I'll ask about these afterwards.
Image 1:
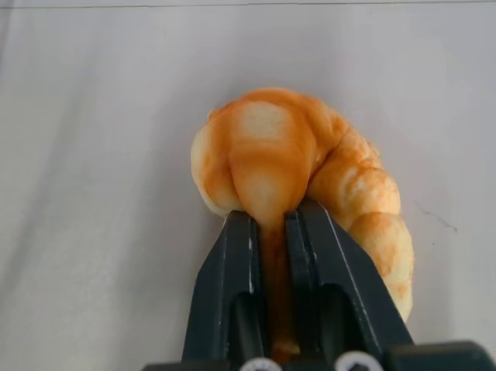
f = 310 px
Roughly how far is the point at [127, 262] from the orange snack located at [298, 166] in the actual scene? 7.2 centimeters
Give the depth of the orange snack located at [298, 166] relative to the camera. 8.2 centimeters
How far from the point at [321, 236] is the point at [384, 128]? 7.8 centimeters
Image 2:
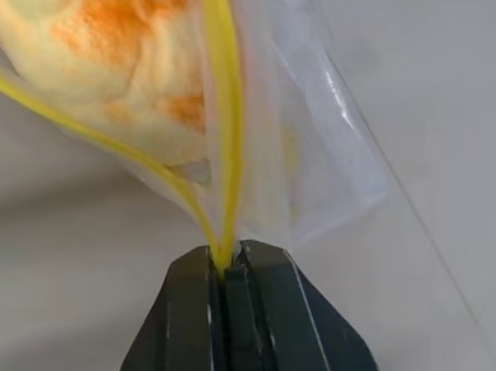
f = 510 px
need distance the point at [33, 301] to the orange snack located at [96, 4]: 6.7 centimeters
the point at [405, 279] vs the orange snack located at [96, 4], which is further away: The point at [405, 279]
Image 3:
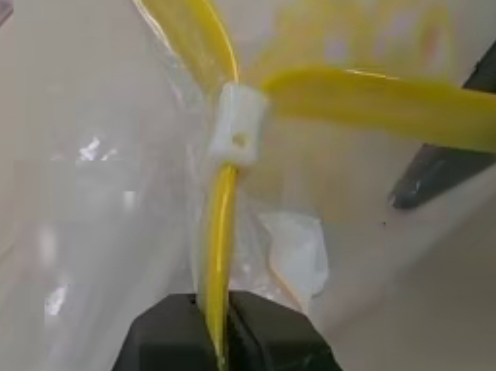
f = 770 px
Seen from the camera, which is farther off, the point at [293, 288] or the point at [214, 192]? The point at [293, 288]
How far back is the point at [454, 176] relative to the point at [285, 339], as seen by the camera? 5.9 centimeters
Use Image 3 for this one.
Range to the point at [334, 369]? 7.5 centimeters
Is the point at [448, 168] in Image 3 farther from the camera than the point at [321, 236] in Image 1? Yes
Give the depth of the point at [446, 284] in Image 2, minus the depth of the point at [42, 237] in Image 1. 5.6 centimeters
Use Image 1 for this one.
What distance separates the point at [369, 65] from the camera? 13.4 centimeters
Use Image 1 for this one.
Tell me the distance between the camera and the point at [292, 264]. 6.5 centimeters
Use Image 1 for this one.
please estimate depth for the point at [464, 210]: 11.3 centimeters
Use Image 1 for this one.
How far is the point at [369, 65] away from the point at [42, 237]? 15.2 centimeters
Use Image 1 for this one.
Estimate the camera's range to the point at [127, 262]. 11.1 centimeters
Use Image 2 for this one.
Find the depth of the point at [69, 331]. 10.8 centimeters
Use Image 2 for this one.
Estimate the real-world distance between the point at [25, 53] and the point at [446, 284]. 14.4 centimeters
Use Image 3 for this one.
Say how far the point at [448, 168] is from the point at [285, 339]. 6.5 centimeters
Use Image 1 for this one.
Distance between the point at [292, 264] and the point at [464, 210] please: 8.7 centimeters
